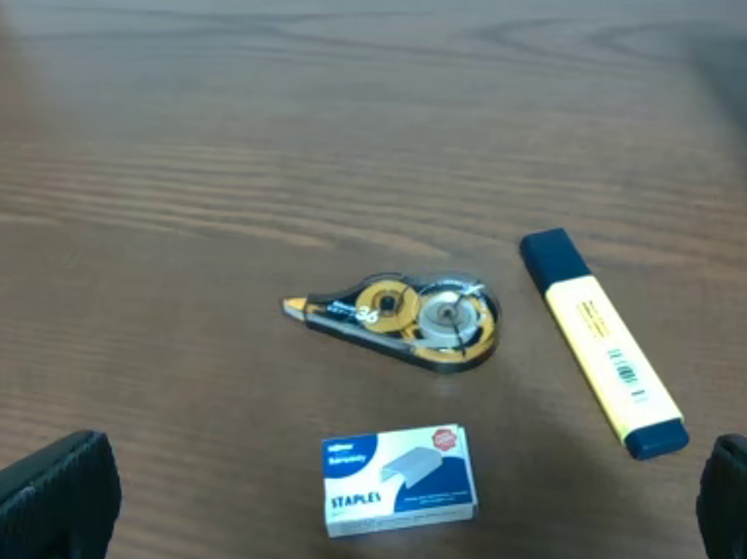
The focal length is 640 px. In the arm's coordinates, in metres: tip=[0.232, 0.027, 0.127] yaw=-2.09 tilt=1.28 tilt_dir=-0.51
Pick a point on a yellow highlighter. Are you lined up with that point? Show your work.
Yellow highlighter: at (644, 416)
Going straight down, the gripper lands: below the picture
Error right in the picture ≈ 0.088 m
Error up in the picture ≈ 0.084 m
Picture right, in the arm's axes = (cos(yaw), sin(yaw)) = (cos(-2.09), sin(-2.09)) = (-0.496, -0.868)
Picture up, in the arm's axes = (-sin(yaw), cos(yaw)) = (0.868, -0.496)
Move = error right × picture right + error up × picture up = 0.088 × (-0.496, -0.868) + 0.084 × (0.868, -0.496) = (0.029, -0.118) m
Target = tip + move = (0.232, 0.027) + (0.029, -0.118) = (0.261, -0.091) m
Length of the move = √(0.029² + (-0.118)²) = 0.122 m
Lined up (within 0.02 m)? 0.122 ≥ 0.02, so no
